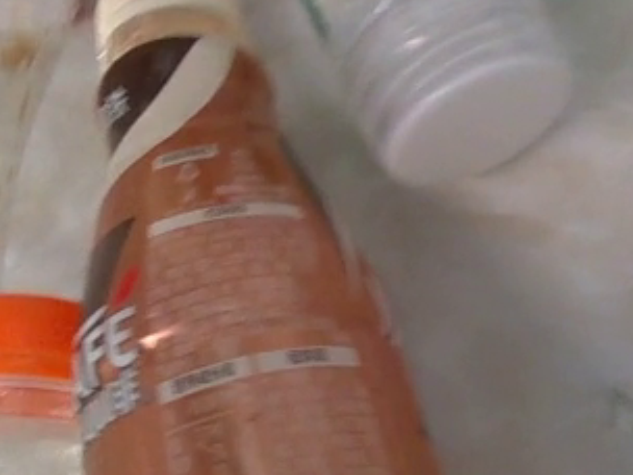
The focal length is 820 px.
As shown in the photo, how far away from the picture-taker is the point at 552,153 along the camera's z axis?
174 mm

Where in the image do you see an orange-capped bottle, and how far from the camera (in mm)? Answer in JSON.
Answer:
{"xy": [1, 361], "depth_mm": 162}

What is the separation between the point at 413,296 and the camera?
0.576ft

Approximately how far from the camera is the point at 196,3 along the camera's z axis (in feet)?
0.615

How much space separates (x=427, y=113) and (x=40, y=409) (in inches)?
3.70

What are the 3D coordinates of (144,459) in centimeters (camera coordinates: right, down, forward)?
(-2.5, 3.3, 12.3)

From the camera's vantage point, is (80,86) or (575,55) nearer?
(575,55)

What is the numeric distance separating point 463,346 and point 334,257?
1.60 inches

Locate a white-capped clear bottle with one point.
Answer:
[438,48]

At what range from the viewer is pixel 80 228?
0.215 meters

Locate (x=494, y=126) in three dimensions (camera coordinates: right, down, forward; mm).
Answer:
(34, -21, 158)

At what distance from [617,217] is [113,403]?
4.07 inches

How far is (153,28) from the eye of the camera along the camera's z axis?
18.2 cm

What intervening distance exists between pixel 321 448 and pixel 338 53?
8.0 cm

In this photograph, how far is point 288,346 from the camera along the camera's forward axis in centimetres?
12.7

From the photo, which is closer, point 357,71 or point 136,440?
point 136,440

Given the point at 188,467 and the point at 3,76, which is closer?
the point at 188,467

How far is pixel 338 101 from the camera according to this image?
0.652 feet

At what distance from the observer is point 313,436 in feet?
0.389
